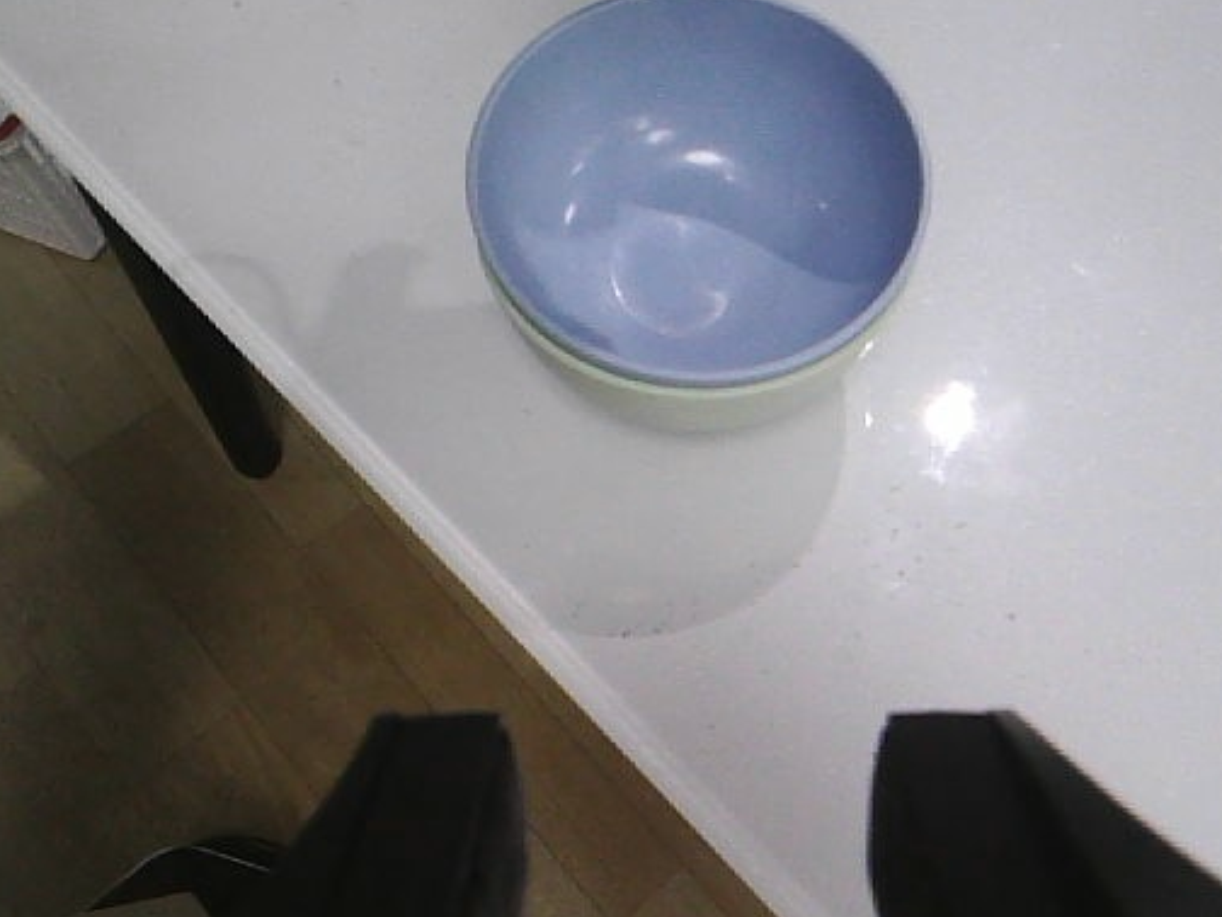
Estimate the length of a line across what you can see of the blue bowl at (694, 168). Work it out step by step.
Actual span ~ 13.4 cm
Edges: (469, 186), (924, 186)
Span in the image = 924 - 469 = 455 px
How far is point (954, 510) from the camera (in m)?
0.379
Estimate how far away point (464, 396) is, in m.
0.398
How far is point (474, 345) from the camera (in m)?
0.407
